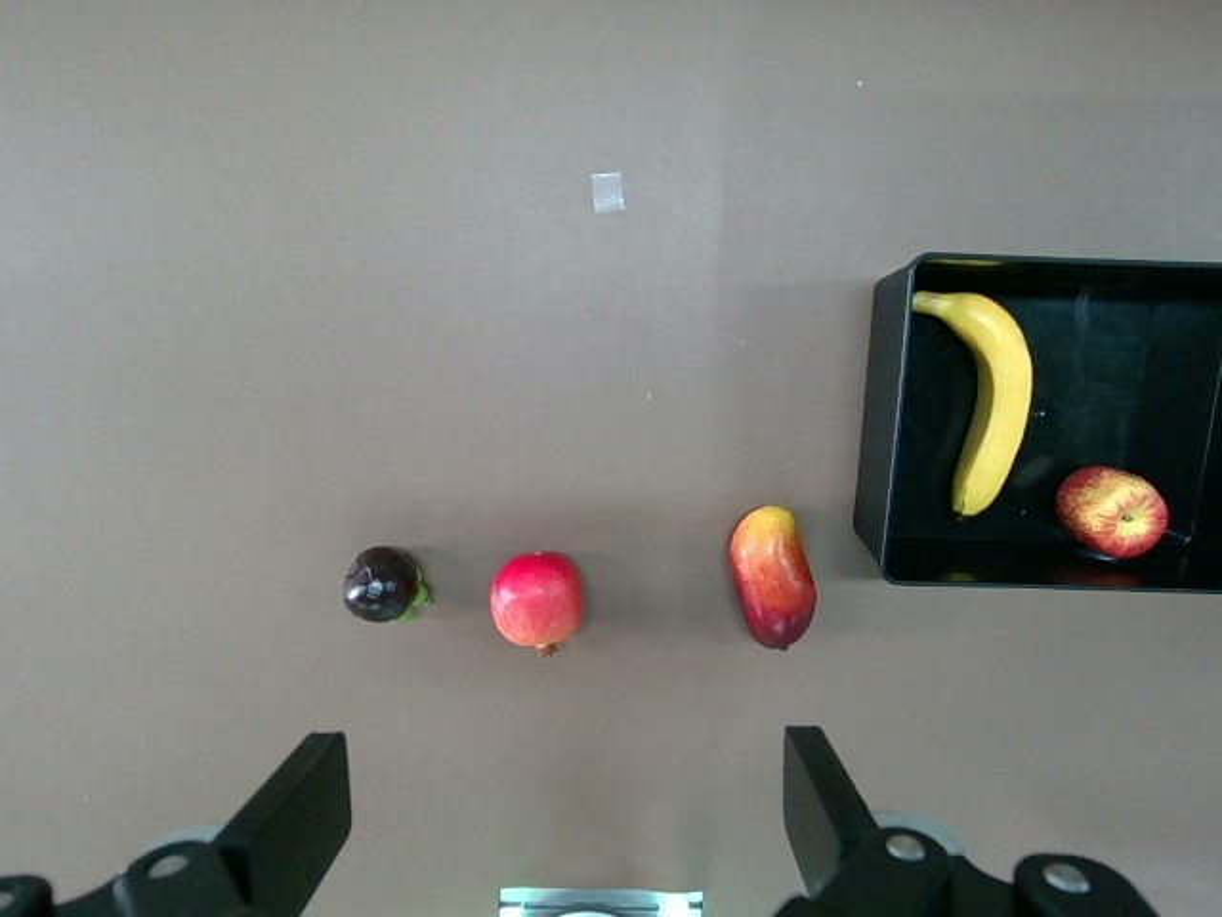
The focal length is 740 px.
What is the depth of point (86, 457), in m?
0.64
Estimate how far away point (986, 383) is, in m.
0.60
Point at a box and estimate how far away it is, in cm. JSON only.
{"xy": [1121, 333], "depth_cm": 61.6}
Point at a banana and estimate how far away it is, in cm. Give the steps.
Pixel: (990, 333)
Edges: (963, 292), (1001, 487)
Span in pixels = sqrt((1001 - 963)**2 + (487 - 292)**2) = 199 px
Actual span ~ 16.1 cm
Distance = focal length * actual span / span in pixels = 740 * 16.1 / 199 = 59.9 cm
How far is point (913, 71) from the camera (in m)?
0.58
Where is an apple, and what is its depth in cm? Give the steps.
Pixel: (1110, 507)
Edges: (1092, 549), (1131, 472)
Span in pixels = sqrt((1131 - 1092)**2 + (549 - 472)**2) = 86 px
Actual span ~ 6.8 cm
Distance = focal length * actual span / span in pixels = 740 * 6.8 / 86 = 58.5 cm
